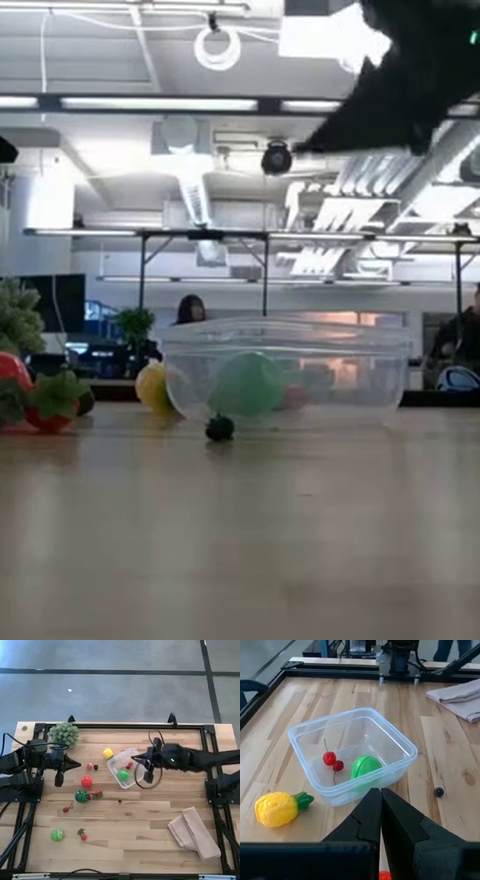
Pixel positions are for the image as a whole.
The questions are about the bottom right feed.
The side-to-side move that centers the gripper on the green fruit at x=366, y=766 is 8 mm to the left.
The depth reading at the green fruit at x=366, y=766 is 339 mm.
